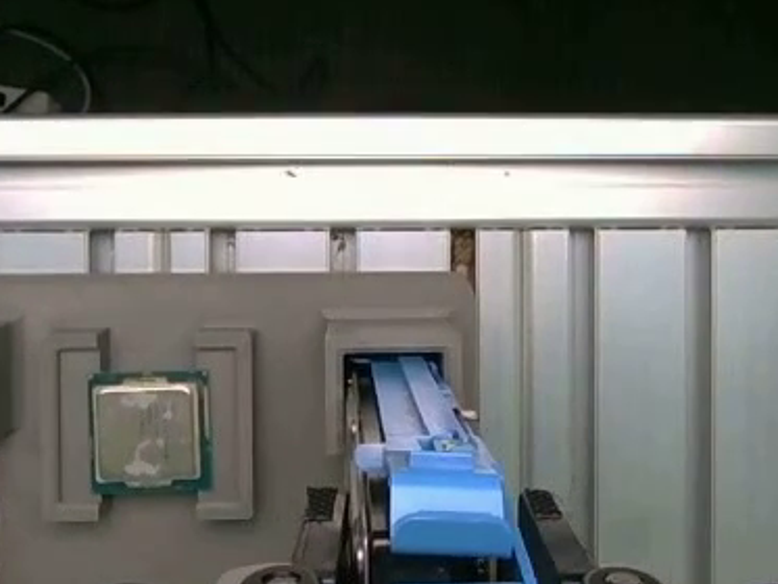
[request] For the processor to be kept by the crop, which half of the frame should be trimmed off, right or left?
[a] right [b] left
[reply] [a] right
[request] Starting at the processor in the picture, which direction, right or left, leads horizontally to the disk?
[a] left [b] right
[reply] [b] right
